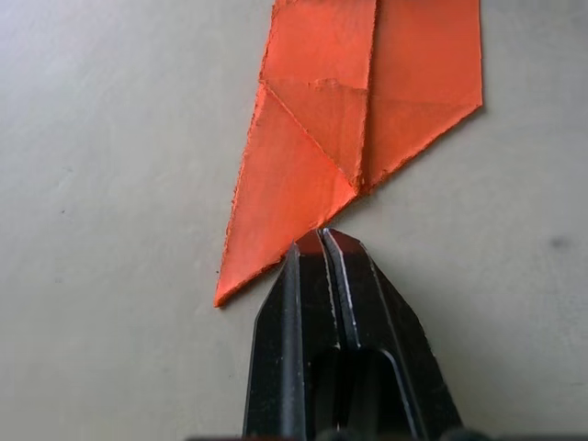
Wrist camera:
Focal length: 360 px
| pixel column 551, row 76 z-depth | 11 centimetres |
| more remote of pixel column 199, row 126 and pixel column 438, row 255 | pixel column 199, row 126 |
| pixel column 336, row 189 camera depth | 11 centimetres |
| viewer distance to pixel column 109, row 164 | 12 centimetres |
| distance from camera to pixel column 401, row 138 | 11 centimetres |
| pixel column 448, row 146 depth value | 11 centimetres |
